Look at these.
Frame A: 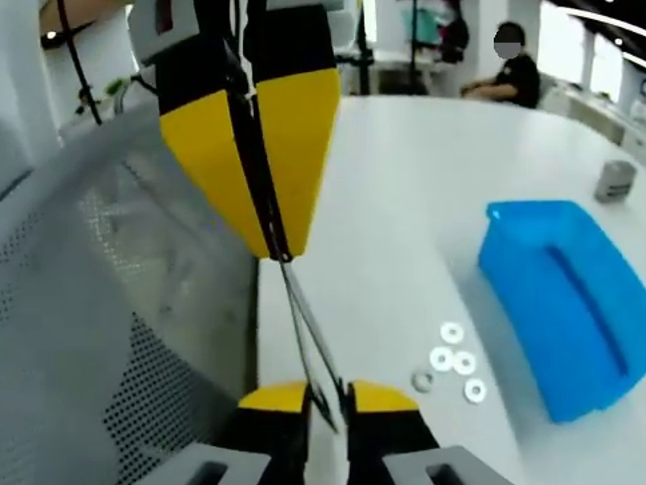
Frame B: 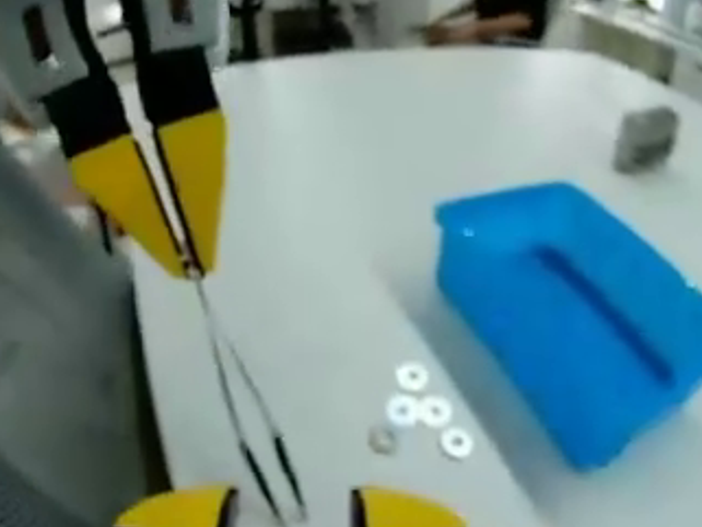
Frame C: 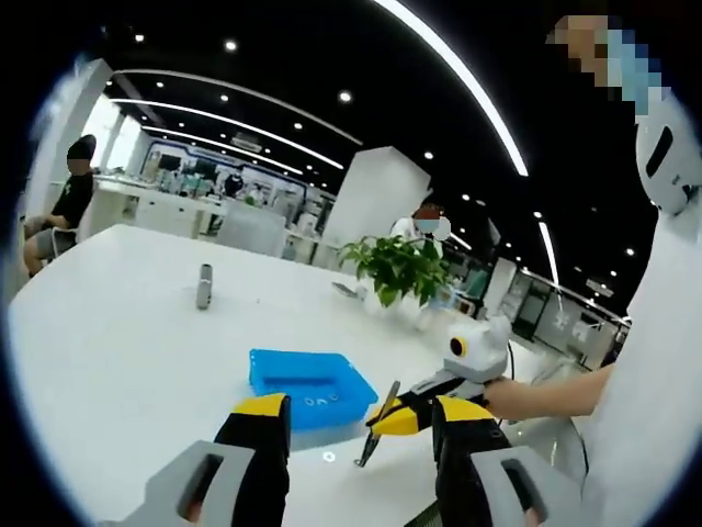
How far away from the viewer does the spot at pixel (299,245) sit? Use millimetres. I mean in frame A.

72

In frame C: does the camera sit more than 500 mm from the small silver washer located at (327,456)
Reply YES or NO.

NO.

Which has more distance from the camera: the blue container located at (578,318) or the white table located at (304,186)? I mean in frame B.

white table

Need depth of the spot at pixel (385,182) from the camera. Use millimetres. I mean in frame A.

319

